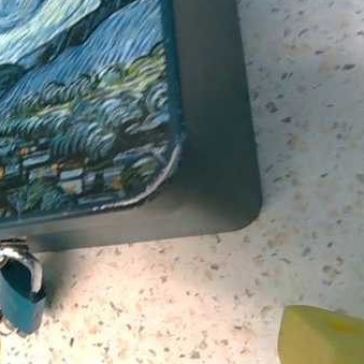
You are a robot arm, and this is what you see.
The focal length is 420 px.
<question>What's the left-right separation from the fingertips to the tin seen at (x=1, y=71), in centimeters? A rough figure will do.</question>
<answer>left by 4 centimeters</answer>
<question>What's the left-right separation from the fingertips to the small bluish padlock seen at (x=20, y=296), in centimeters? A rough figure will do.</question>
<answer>left by 5 centimeters</answer>
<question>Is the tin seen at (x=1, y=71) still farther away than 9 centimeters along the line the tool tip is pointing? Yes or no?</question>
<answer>no</answer>
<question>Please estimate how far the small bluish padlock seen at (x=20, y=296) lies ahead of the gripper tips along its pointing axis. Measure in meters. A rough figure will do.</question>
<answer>0.06 meters</answer>
